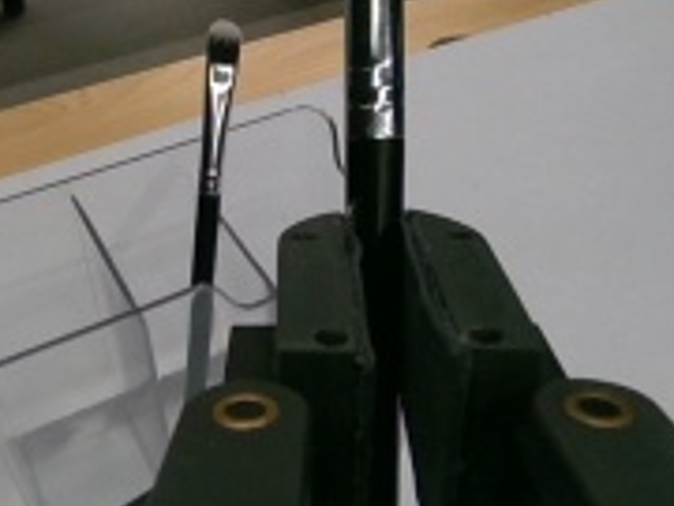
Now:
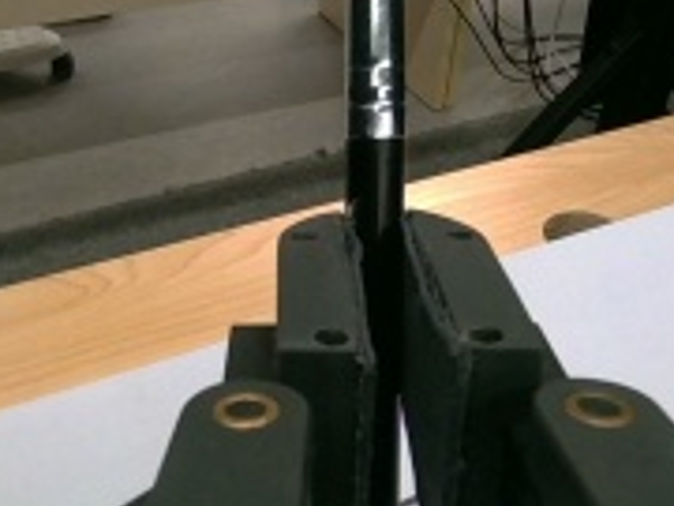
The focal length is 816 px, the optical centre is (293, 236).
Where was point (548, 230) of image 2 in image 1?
[432, 50]
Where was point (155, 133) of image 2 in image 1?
[108, 58]
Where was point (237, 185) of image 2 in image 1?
hidden
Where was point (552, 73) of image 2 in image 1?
out of view
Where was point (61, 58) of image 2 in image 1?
out of view
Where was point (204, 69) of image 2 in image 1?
out of view
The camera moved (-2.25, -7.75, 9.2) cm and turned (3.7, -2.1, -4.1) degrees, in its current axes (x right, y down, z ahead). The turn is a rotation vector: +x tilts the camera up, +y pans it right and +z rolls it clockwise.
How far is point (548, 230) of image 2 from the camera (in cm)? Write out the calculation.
Same point in image 1: (432, 50)
Lens distortion: small
Without the rotation = (432, 50) rotated by (-3.7, 2.1, 4.1) degrees = (472, 115)
Disparity in y = 115 - 230 = -115 px
Pixels from centre = 115 - 236 = -121 px
Depth = (focal length * move down - pixels from centre * move ahead) / disparity = (816 * (-7.75) - (-121) * 9.2) / (-115) = (-6324 - (-1113.2)) / (-115) = -5210.8 / (-115) = 45.3 cm
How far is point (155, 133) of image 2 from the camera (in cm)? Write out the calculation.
Same point in image 1: (108, 58)
Lens distortion: small
Without the rotation = (108, 58) rotated by (-3.7, 2.1, 4.1) degrees = (152, 102)
Disparity in y = 102 - 133 = -31 px
Pixels from centre = 102 - 236 = -134 px
Depth = (focal length * move down - pixels from centre * move ahead) / disparity = (816 * (-7.75) - (-134) * 9.2) / (-31) = (-6324 - (-1232.8)) / (-31) = -5091.2 / (-31) = 164.2 cm
